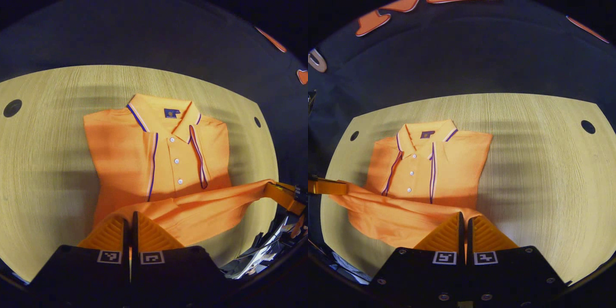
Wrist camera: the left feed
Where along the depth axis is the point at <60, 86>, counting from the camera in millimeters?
231 millimetres
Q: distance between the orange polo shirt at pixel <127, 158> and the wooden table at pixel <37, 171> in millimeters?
171 millimetres
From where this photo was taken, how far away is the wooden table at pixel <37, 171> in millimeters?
175 millimetres
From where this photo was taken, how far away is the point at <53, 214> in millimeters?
167 millimetres
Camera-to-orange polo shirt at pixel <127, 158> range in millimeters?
235 millimetres
